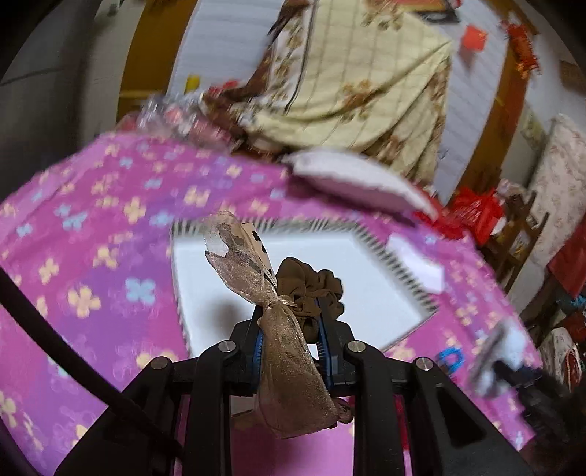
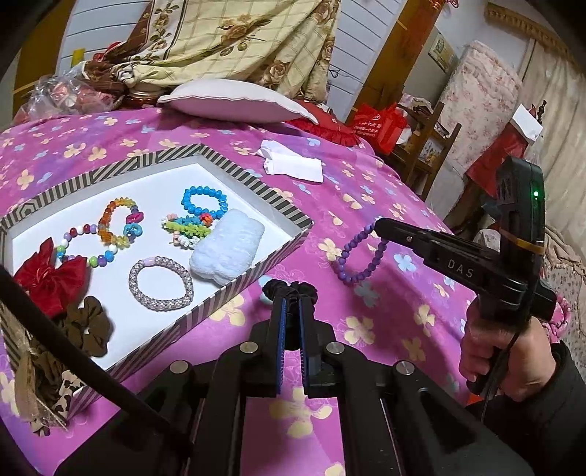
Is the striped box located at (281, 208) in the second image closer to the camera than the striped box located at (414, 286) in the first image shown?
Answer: yes
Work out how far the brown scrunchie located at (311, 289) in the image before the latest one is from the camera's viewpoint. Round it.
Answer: 13 centimeters
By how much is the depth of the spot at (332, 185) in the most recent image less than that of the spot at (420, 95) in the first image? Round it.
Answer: 31 centimeters
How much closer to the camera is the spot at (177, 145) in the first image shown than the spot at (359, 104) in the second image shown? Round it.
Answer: 65 centimeters
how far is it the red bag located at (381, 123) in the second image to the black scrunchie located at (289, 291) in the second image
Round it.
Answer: 136 centimeters
